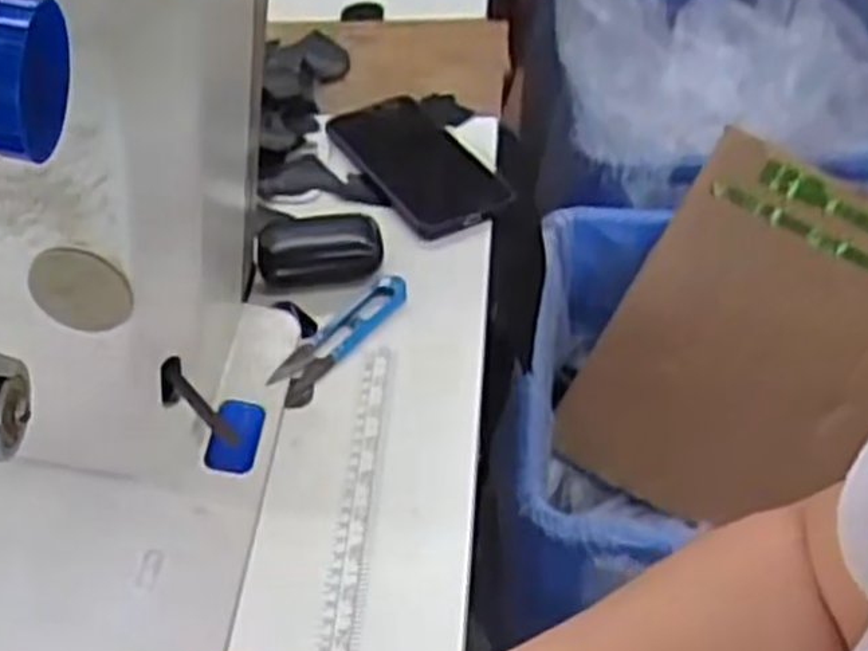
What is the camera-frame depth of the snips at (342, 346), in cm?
62.9
